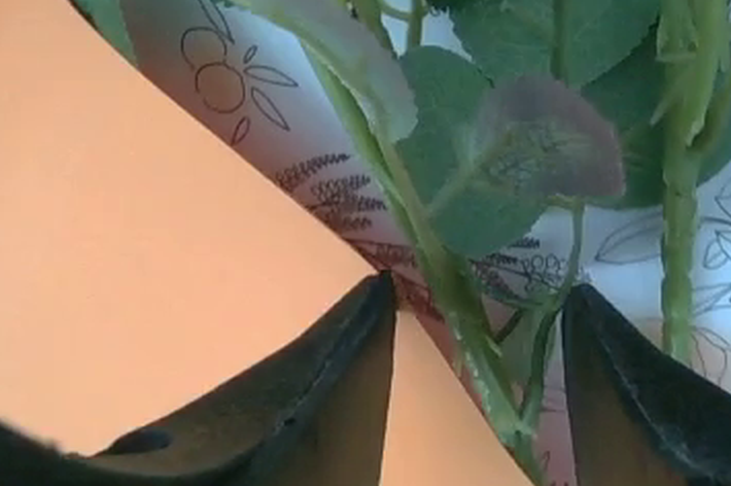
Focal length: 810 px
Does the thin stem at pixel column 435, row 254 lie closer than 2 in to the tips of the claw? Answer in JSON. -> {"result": true}
